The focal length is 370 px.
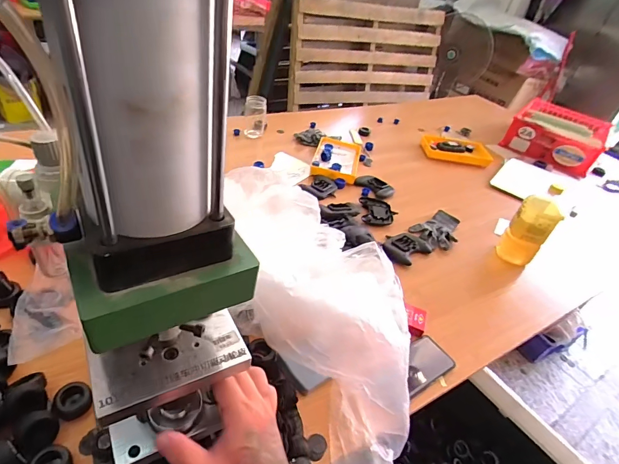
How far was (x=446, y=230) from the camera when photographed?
3.460 ft

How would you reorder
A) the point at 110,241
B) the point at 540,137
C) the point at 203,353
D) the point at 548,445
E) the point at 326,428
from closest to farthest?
the point at 110,241 → the point at 203,353 → the point at 326,428 → the point at 548,445 → the point at 540,137

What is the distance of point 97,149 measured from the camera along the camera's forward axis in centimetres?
17.9

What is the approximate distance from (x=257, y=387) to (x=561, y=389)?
66.47 inches

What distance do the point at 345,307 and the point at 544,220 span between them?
1.902 feet

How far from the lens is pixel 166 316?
9.58 inches

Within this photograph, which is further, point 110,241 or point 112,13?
point 110,241

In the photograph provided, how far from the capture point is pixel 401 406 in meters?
0.53

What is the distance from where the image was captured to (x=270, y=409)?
1.287ft

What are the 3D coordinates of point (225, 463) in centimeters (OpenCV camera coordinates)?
(-7.7, 21.0, 33.0)

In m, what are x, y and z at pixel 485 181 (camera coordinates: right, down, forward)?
(0.685, -0.200, 1.512)

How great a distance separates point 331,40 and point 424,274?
1832mm

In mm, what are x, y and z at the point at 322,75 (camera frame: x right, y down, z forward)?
(80, -1018, 2410)

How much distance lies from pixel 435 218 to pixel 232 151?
0.73 m

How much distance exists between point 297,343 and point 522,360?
5.009 ft

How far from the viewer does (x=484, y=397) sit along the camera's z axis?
3.597 ft

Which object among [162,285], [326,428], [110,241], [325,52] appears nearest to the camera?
[110,241]

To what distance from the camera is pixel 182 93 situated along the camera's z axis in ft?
0.60

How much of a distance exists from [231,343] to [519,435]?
3.361 ft

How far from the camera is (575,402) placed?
156.8 centimetres

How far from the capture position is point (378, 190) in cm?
116.1

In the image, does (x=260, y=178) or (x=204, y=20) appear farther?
(x=260, y=178)

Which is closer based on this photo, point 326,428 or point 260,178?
point 326,428
